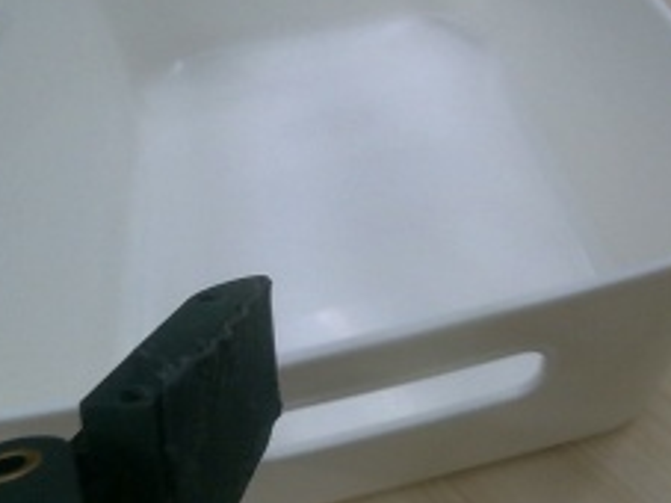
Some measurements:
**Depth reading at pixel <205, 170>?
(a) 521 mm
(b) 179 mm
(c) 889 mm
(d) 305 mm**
d

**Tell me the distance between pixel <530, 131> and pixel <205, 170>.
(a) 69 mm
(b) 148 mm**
b

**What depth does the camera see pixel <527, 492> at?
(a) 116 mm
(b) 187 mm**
b

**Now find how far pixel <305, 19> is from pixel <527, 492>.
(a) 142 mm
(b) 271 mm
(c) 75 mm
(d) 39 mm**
b

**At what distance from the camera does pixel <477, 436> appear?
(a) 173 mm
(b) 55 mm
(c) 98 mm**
a

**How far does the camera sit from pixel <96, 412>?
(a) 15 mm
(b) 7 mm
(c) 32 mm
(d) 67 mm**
d

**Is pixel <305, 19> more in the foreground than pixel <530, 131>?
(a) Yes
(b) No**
b

